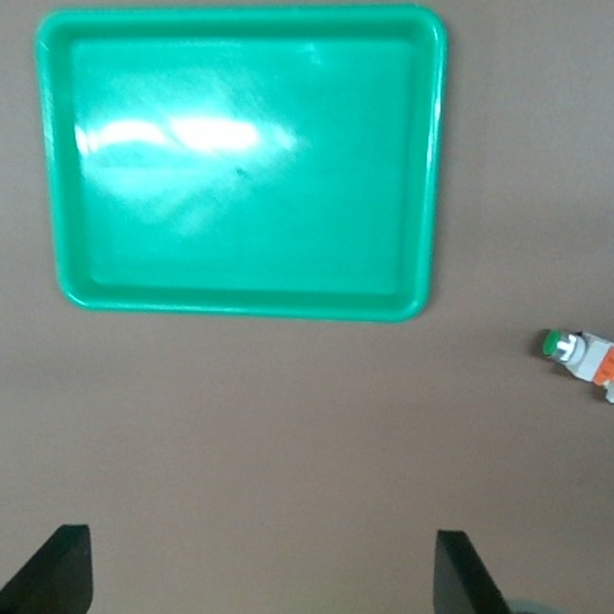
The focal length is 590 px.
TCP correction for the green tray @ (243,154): left by 40 millimetres; up by 197 millimetres
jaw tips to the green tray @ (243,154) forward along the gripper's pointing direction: 369 millimetres
